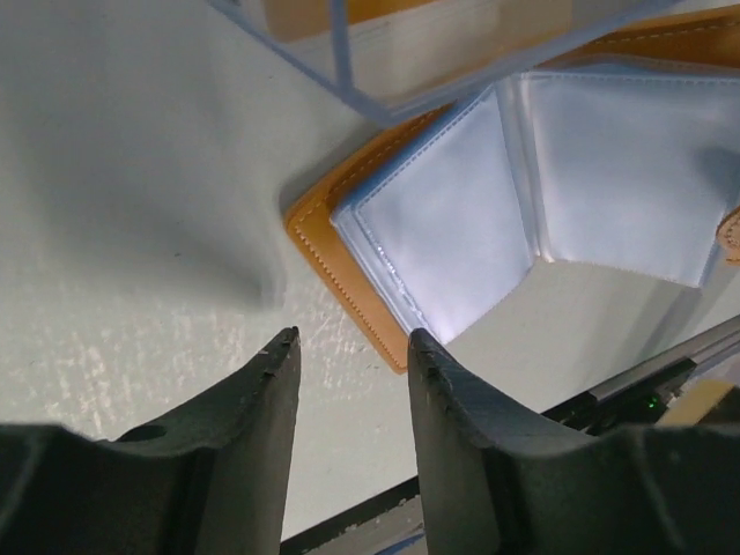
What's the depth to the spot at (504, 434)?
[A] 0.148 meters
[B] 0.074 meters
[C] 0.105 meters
[B] 0.074 meters

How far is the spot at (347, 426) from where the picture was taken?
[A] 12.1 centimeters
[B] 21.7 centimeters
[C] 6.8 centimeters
[B] 21.7 centimeters

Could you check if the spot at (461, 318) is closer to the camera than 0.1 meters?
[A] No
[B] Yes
[A] No

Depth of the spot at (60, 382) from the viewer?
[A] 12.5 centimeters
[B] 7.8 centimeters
[A] 12.5 centimeters

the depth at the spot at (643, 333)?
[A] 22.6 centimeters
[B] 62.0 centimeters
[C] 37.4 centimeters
[C] 37.4 centimeters

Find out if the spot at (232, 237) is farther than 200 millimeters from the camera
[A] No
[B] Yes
[A] No

